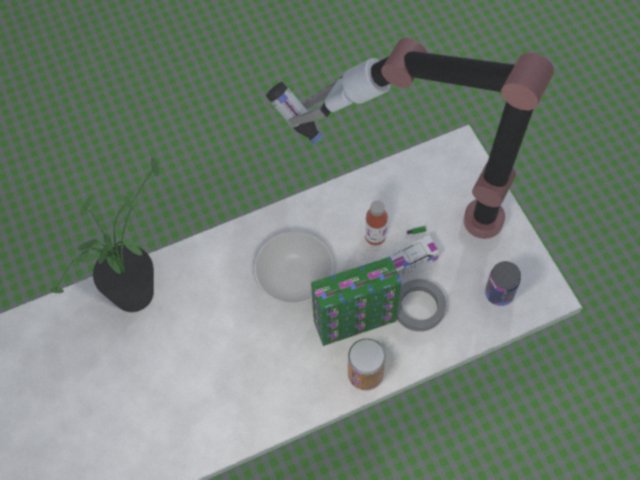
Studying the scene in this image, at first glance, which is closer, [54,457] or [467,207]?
[54,457]

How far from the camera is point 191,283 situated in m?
2.128

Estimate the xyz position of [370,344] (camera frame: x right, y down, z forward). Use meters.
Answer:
(0.099, 0.205, 1.943)

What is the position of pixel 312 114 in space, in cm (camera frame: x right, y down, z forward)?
(-1.6, -26.5, 209.6)

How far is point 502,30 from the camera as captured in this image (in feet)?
11.048

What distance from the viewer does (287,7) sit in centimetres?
342.8

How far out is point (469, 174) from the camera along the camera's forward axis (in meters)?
2.235

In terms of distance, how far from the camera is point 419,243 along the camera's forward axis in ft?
6.942

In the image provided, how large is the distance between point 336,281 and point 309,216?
1.073ft

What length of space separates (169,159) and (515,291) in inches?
58.14

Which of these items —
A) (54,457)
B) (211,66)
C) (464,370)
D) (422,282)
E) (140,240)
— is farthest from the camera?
(211,66)

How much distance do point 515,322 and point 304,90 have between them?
1.447 m

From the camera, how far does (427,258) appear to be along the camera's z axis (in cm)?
210.7

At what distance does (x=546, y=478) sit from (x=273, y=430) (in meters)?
1.041

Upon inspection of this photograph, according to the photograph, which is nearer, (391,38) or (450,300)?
(450,300)

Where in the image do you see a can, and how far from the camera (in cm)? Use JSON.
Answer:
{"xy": [366, 364], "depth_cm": 192.4}

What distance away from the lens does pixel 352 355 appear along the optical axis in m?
1.933

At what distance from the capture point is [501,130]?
182.4cm
